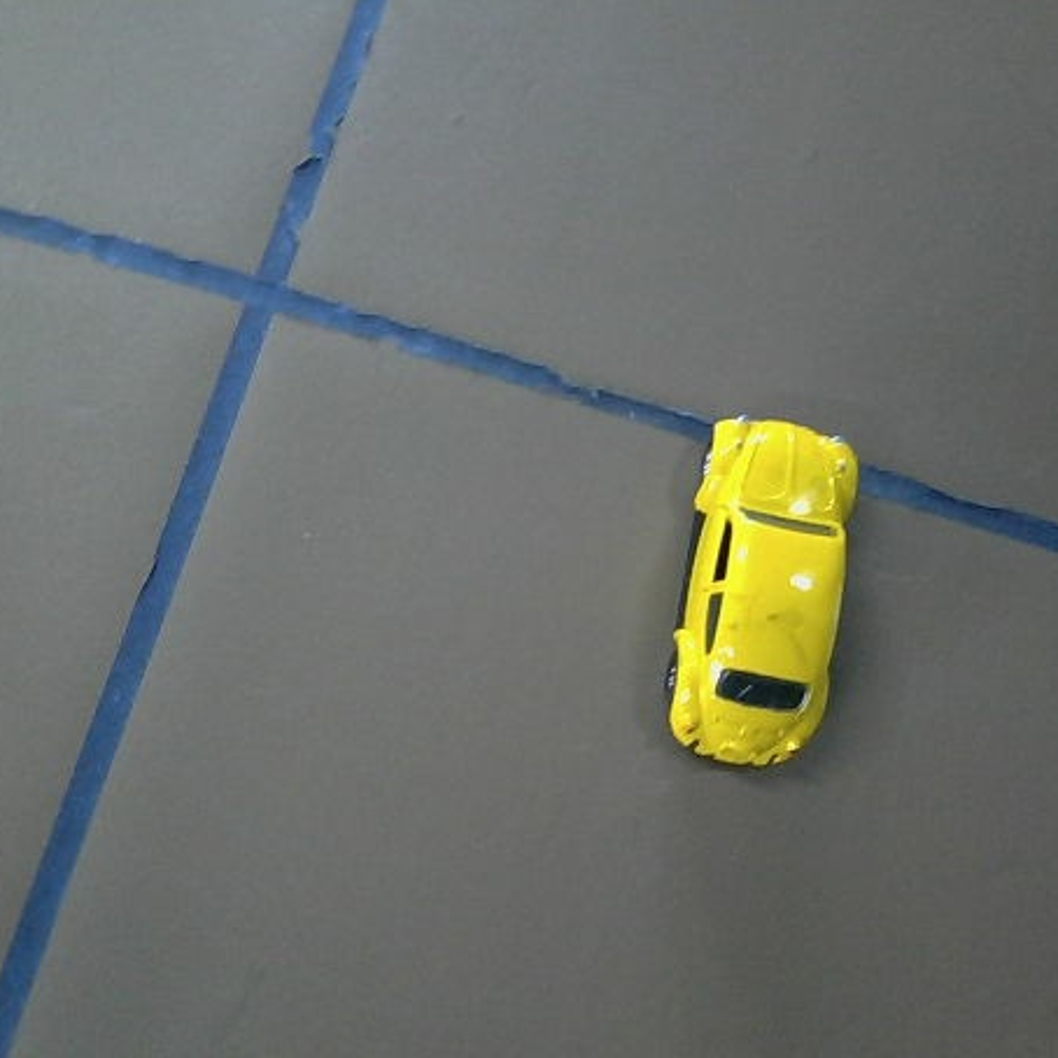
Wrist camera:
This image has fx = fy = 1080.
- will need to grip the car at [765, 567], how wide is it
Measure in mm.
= 48
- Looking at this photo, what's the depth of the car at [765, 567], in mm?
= 312
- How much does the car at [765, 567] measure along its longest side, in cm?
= 10.6
